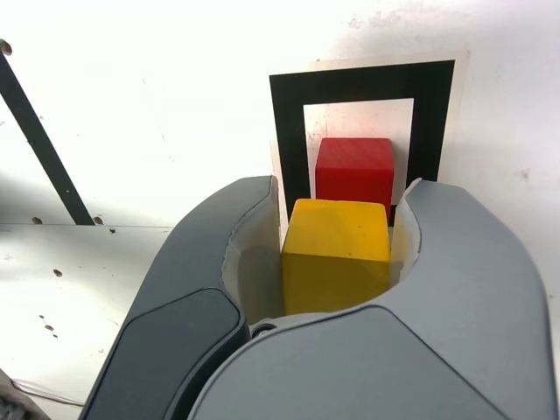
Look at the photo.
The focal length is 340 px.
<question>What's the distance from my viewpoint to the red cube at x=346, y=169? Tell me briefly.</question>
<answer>About 0.173 meters from the camera.</answer>
